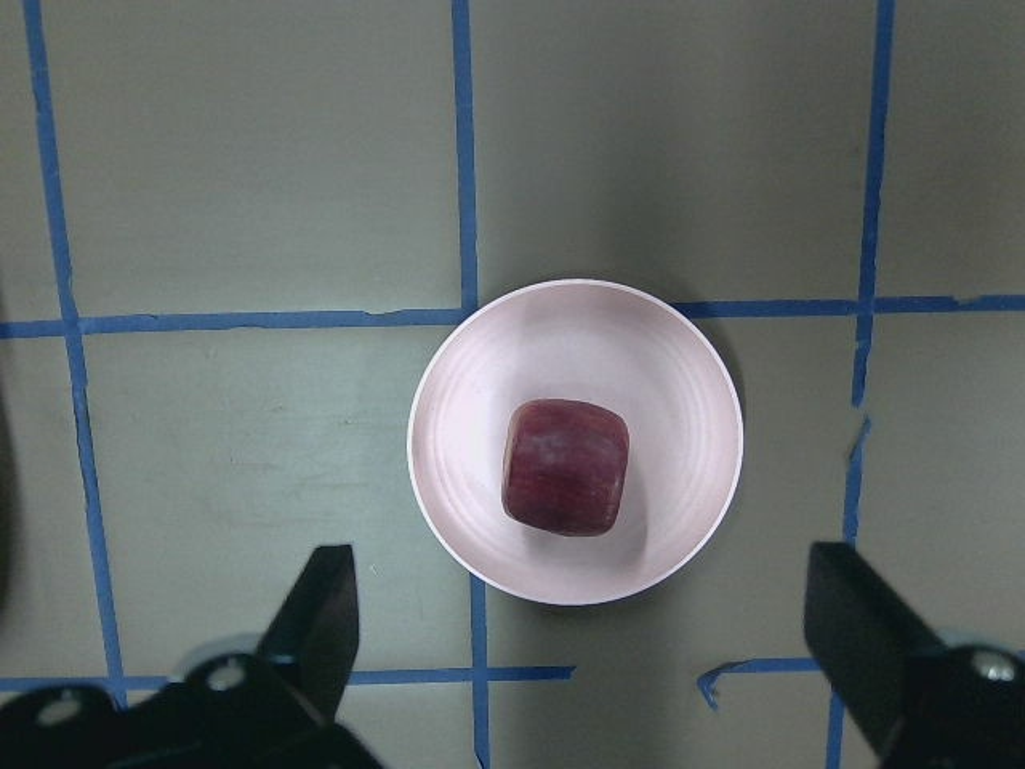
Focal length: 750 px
| the bowl span across | 0.194 m |
| measured depth of the bowl | 0.445 m |
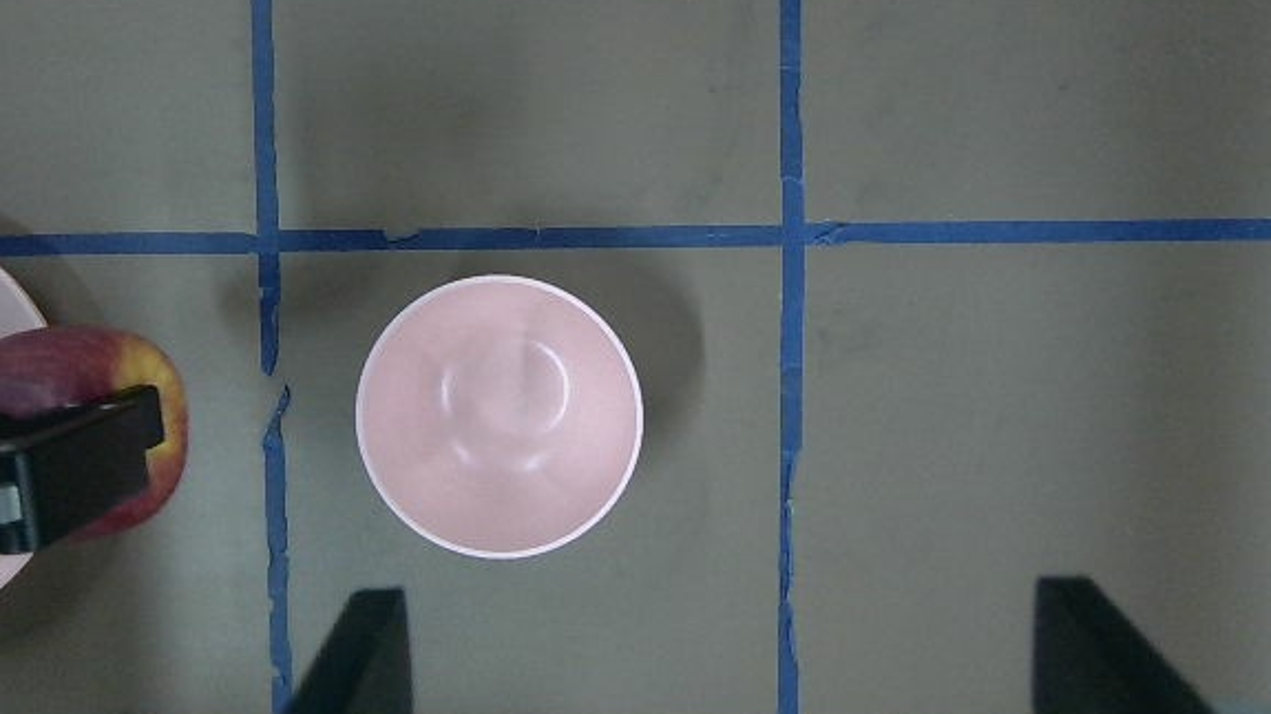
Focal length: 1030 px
| measured depth of the bowl at pixel x=498, y=405 | 0.475 m |
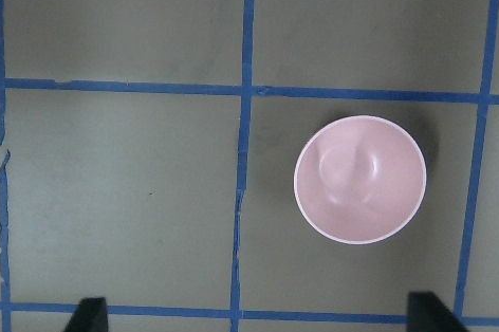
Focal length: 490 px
| measured depth of the bowl at pixel x=359, y=178 | 0.496 m |
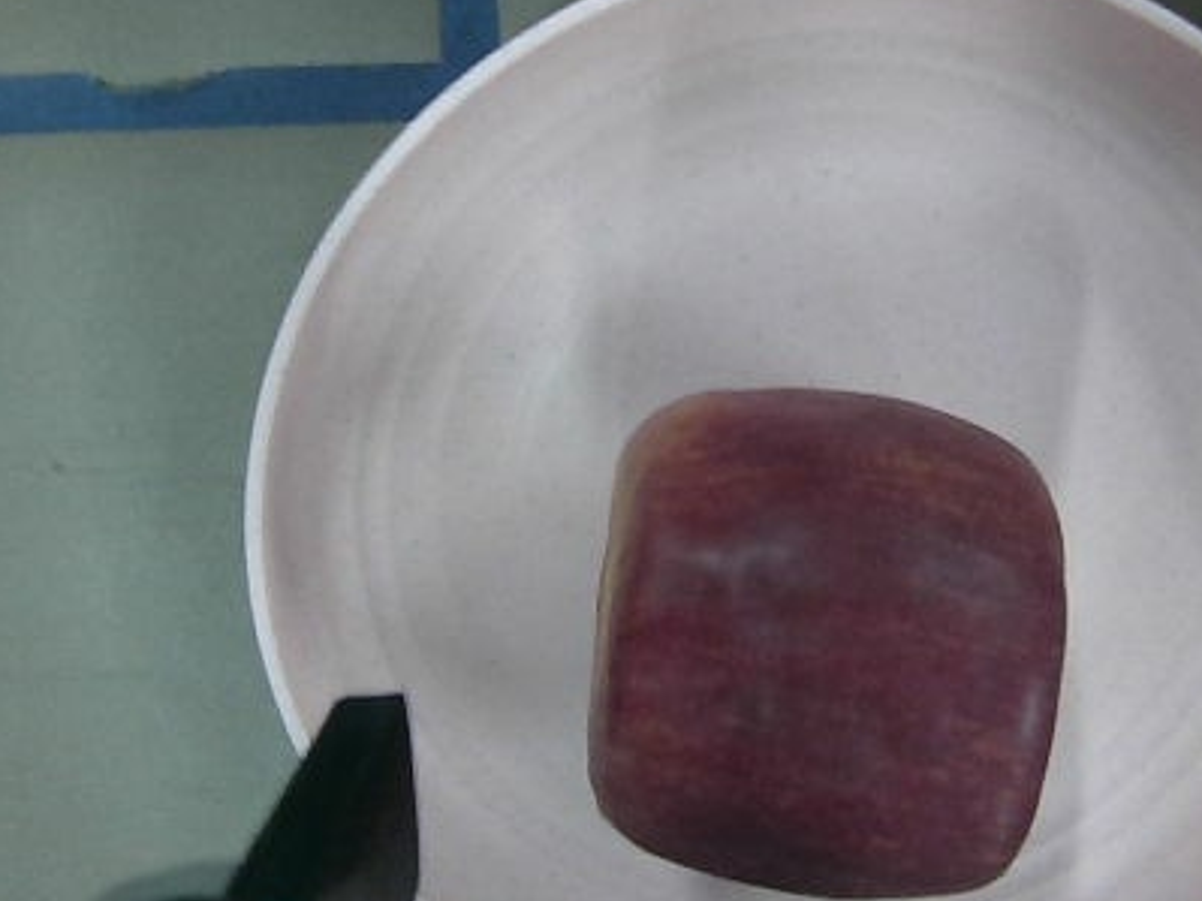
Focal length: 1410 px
| measured depth of the apple | 0.181 m |
